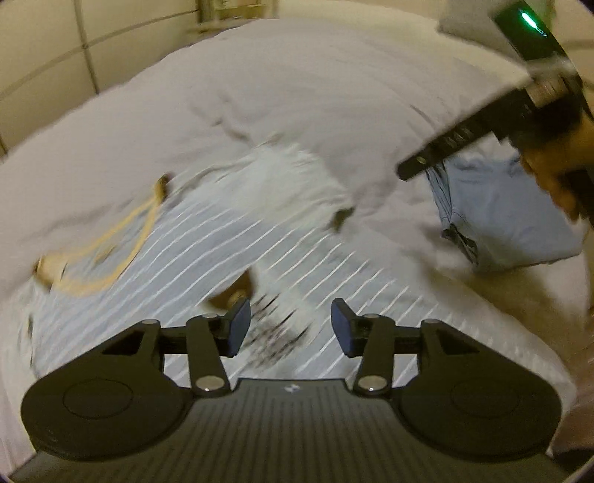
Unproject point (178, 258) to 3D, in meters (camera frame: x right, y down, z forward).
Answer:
(-0.135, 0.016, 0.298)

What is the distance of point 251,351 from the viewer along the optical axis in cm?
23.2

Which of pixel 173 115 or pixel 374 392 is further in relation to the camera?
pixel 173 115

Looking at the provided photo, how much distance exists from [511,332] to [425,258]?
5.37 inches

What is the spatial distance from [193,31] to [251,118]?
1.472m

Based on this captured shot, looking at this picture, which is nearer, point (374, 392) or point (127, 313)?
point (374, 392)

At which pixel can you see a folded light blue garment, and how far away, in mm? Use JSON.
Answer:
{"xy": [504, 208], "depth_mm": 322}

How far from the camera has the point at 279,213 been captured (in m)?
0.337

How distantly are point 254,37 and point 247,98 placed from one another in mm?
418

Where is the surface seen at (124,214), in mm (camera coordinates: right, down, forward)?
(-247, -43, 344)

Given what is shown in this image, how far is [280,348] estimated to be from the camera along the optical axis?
9.19 inches

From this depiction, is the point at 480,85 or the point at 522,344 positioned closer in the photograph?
the point at 522,344

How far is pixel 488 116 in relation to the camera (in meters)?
0.148

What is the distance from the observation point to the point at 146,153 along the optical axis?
1.421ft

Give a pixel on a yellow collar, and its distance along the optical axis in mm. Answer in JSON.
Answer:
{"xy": [108, 241], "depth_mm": 314}

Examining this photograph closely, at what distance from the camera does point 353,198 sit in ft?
1.166

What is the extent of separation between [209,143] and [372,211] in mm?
297

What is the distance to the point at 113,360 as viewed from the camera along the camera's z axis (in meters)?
0.063

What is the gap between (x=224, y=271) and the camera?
28.8cm
